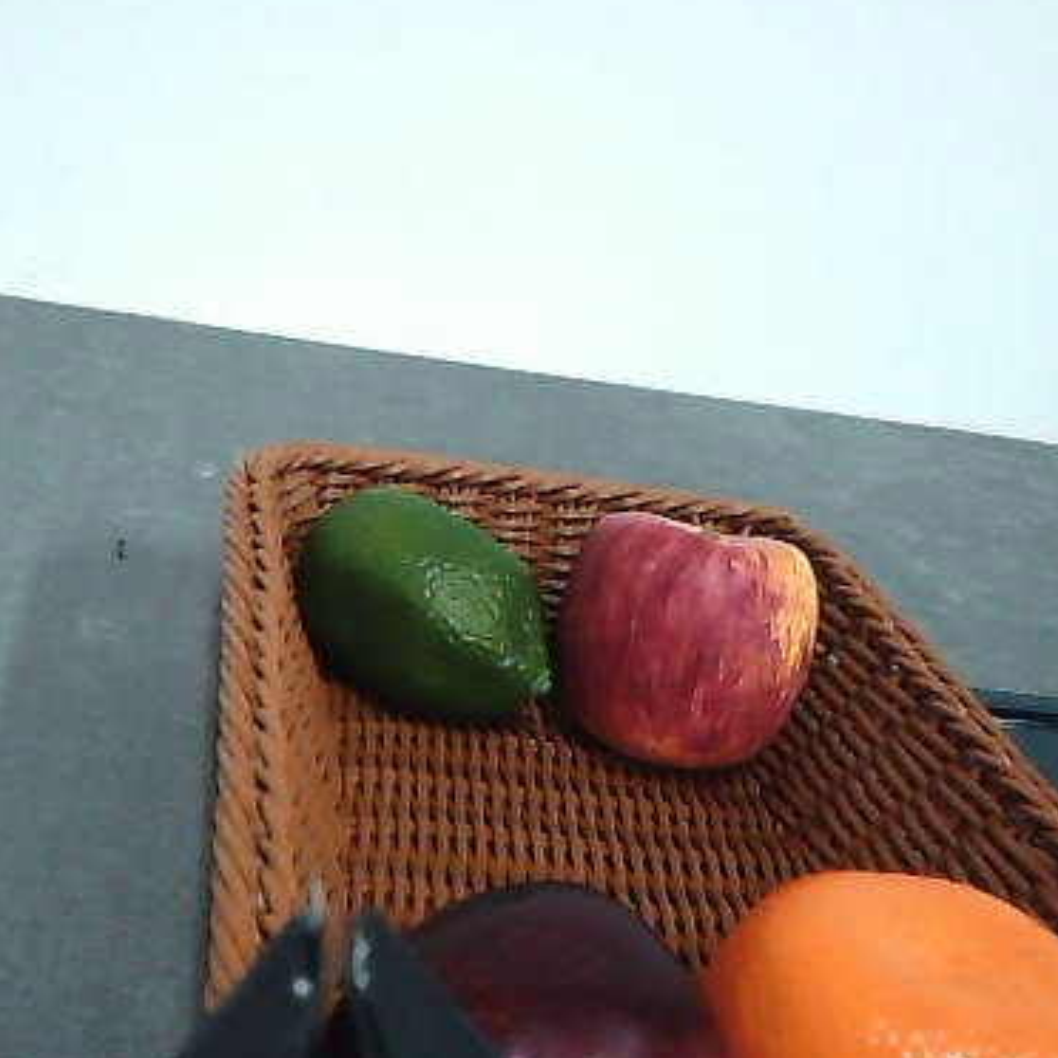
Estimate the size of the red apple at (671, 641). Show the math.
Physical size ≈ 6.8 cm
Endpoints: (562, 619), (809, 671)
Apparent size = √((809 − 562)² + (671 − 619)²) = 252 px
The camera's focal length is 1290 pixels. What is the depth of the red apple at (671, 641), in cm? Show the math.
Depth = focal length × physical size / apparent size = 1290 × 6.8 / 252 = 34.8 cm
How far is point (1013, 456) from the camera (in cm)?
76.0
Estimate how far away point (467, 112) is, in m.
0.664
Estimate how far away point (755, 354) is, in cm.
74.6
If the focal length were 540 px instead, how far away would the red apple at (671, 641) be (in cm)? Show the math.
Depth = focal length × physical size / apparent size = 540 × 6.8 / 252 = 14.6 cm
